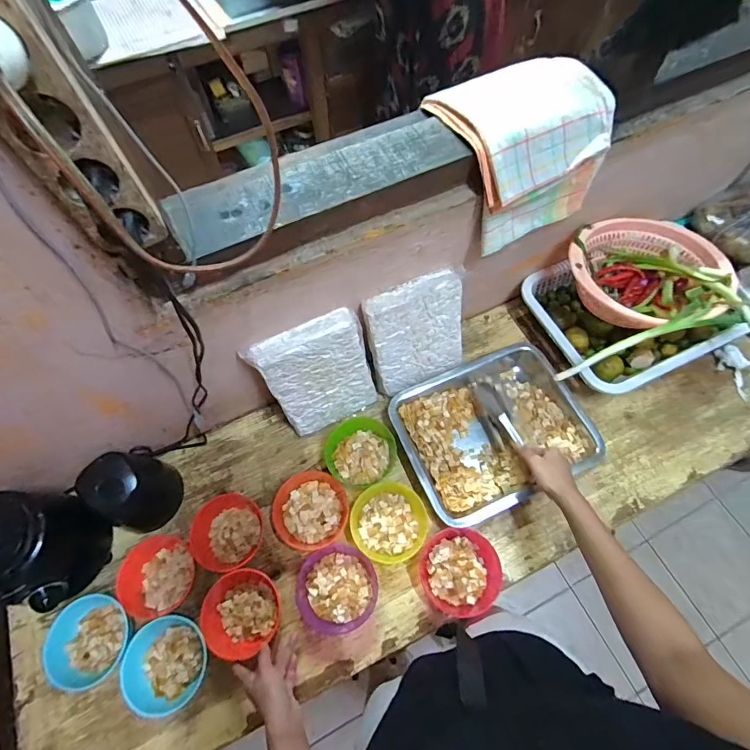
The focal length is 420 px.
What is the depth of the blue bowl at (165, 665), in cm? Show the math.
Edge pixels: (163, 616), (163, 718)
Real span: about 13.8 cm
Apparent span = 718 - 616 = 102 px
Distance = focal length * real span / apparent span = 420 * 13.8 / 102 = 56.8 cm
